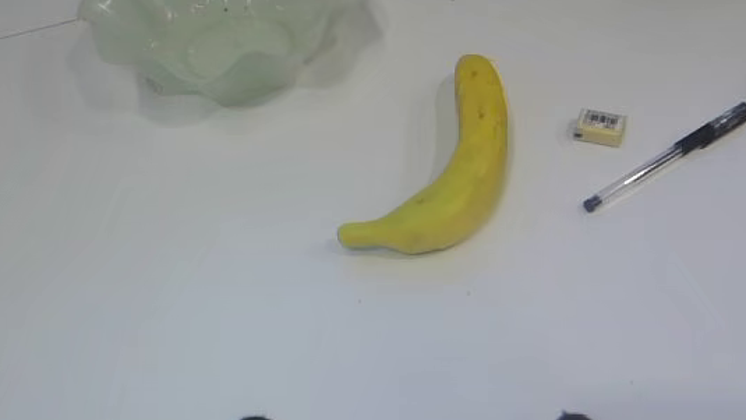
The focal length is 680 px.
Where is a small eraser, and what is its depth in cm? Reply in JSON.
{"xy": [601, 126], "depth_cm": 47.8}
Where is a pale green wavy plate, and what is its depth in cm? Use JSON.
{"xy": [127, 21], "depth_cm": 58.9}
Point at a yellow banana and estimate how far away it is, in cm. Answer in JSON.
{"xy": [452, 169], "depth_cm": 42.9}
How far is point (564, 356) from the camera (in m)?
0.383
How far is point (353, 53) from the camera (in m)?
0.564
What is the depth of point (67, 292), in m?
0.435
